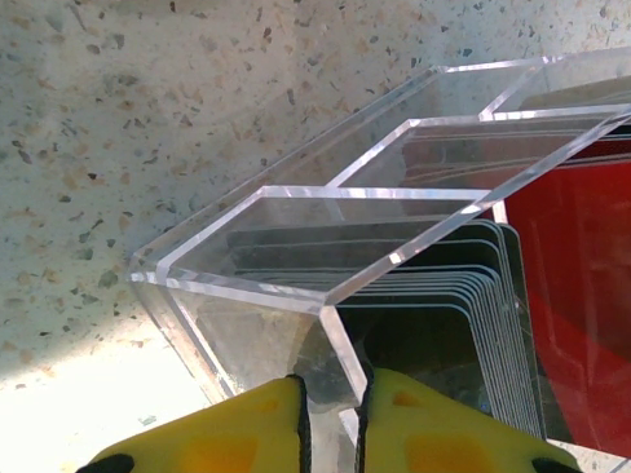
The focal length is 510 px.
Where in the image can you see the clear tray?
(298, 197)

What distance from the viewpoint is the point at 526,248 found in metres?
0.098

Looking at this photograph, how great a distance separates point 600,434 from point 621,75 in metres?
0.080

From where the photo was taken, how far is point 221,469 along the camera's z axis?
7.0 centimetres

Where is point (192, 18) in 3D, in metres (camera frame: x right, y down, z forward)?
(-0.024, -0.042, 0.096)

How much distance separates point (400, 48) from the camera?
12.7 centimetres

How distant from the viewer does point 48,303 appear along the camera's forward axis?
0.312ft

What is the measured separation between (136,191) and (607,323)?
3.79 inches

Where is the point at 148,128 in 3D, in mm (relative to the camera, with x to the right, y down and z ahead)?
(-32, -21, 97)

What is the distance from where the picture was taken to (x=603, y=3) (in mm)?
173

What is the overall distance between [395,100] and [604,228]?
0.061 m

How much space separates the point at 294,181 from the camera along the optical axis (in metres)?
0.114

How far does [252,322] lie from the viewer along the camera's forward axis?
3.40 inches

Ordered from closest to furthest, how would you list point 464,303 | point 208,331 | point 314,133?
point 464,303 → point 208,331 → point 314,133

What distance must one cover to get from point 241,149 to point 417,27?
58 millimetres

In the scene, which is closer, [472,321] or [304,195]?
[472,321]

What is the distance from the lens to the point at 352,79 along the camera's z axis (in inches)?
4.75

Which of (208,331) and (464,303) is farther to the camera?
(208,331)
